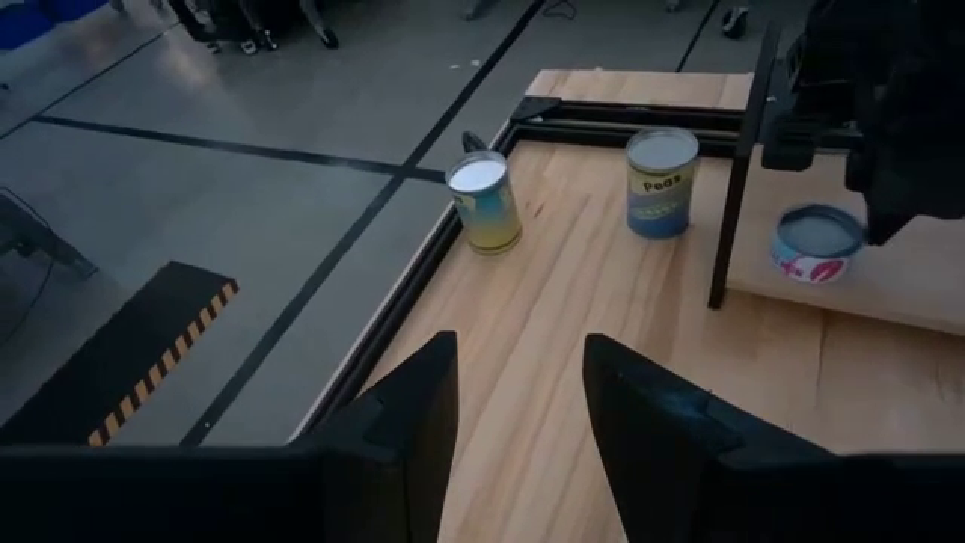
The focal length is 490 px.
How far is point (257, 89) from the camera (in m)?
3.16
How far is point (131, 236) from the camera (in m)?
2.38
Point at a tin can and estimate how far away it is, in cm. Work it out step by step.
Position in the image: (819, 233)
Endpoints: (797, 279), (833, 207)
Size in pixels = √((833 − 797)² + (279 − 207)²) = 80 px
True size ≈ 6.8 cm
Distance = focal length × true size / size in pixels = 490 × 6.8 / 80 = 41.6 cm
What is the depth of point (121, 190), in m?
2.70
